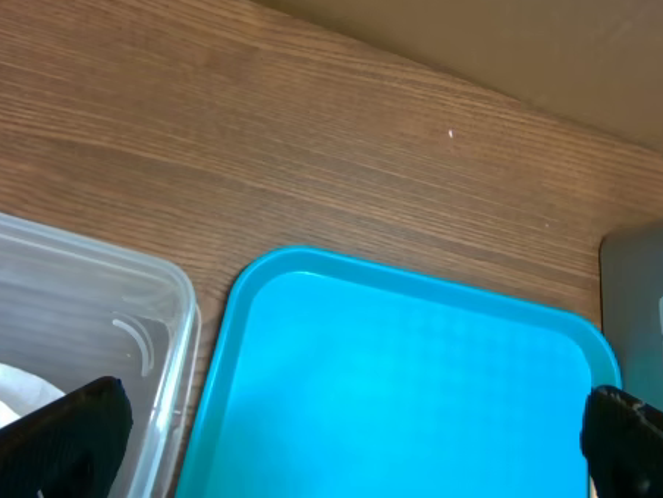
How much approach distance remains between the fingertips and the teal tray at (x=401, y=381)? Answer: 183 mm forward.
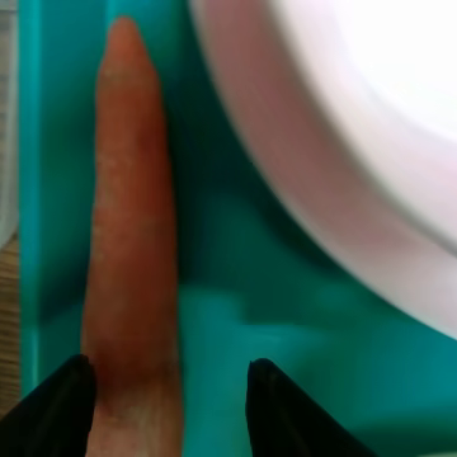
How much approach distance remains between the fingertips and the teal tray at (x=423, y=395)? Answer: 7 mm forward.
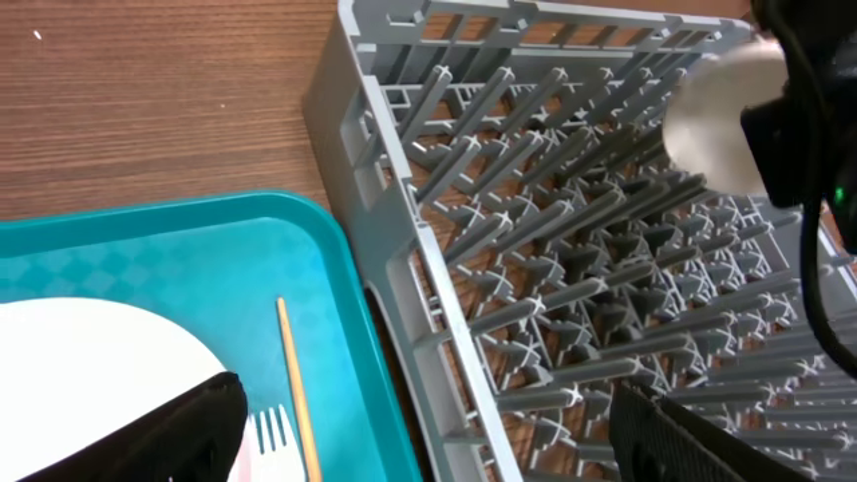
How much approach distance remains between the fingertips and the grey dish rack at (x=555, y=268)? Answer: 219 mm forward.
